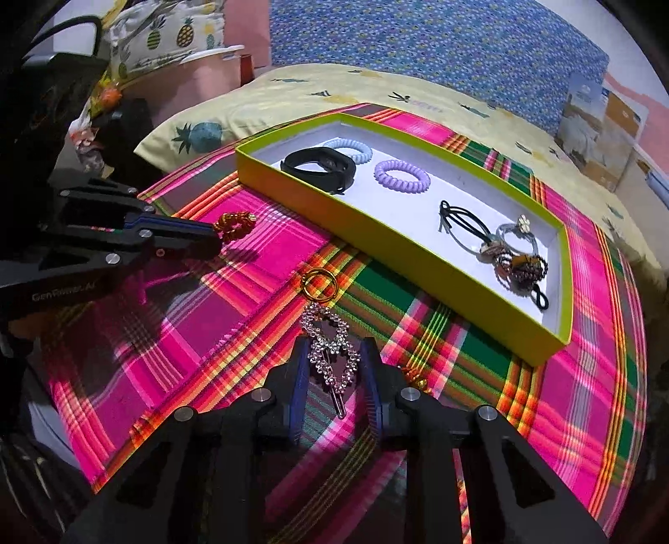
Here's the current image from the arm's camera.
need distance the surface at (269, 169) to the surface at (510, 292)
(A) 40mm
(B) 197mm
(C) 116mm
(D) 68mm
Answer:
(B) 197mm
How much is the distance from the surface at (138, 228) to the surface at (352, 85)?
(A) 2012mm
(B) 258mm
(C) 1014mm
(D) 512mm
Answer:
(C) 1014mm
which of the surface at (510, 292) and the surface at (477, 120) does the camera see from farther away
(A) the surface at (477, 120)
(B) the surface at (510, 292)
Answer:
(A) the surface at (477, 120)
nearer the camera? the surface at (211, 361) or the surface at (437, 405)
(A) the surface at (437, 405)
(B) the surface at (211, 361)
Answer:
(A) the surface at (437, 405)
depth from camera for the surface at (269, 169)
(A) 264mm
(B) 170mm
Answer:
(B) 170mm
